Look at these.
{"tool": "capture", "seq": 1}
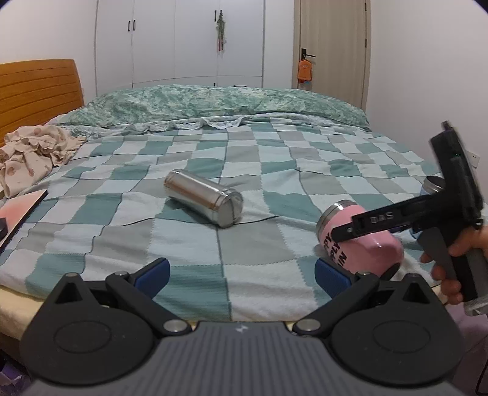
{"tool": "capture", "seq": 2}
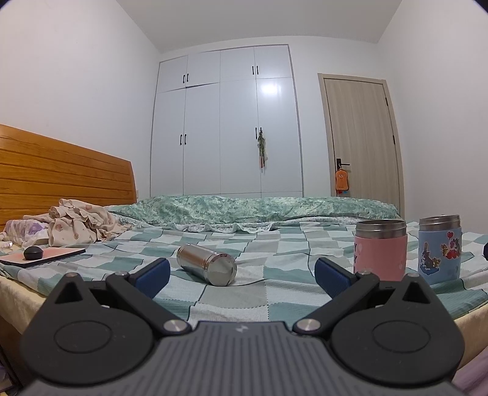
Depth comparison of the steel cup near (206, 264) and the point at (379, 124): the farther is the point at (379, 124).
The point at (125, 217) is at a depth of 121cm.
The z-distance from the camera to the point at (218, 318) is 24cm.
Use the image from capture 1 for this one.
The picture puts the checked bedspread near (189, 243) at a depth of 32cm.
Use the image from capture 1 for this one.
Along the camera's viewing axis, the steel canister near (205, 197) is 36cm out.
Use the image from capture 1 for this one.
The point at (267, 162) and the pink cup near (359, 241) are 43cm apart.
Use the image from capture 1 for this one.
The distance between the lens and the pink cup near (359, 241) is 22cm.
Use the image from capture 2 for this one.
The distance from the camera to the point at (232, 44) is 248cm.
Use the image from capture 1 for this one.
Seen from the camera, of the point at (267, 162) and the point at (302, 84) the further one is the point at (302, 84).
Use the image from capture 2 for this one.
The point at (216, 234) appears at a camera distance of 102cm.
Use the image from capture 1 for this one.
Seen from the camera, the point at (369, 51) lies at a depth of 188cm.
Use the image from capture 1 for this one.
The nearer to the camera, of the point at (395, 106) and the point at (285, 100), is the point at (285, 100).
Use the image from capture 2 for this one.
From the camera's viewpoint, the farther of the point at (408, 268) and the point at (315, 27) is the point at (315, 27).
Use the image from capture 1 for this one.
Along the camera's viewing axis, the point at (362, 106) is 223cm out.
